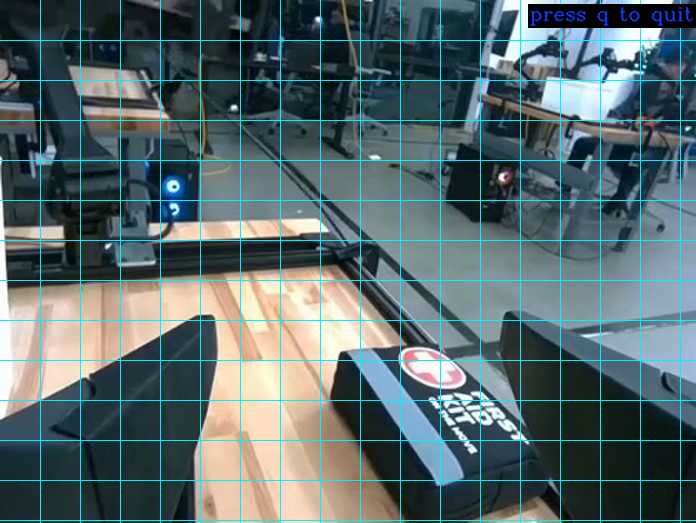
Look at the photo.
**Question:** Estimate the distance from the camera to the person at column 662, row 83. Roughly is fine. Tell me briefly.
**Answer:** 3.1 m from the camera.

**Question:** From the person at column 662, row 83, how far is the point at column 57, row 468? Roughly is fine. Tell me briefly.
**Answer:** ~3.8 m

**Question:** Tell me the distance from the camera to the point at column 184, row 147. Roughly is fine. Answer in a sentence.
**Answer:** It's roughly 2.4 m from the lens.

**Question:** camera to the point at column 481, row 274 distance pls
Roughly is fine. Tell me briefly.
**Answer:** 2.9 m or so.

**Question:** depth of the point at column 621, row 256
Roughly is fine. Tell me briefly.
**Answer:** Somewhere near 3.5 m.

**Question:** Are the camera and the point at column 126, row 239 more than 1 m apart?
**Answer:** no

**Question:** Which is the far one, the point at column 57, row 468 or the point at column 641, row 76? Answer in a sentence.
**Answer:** I'd go with the point at column 641, row 76.

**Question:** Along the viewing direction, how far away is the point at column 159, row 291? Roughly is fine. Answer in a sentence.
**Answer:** I'd estimate 0.6 m.

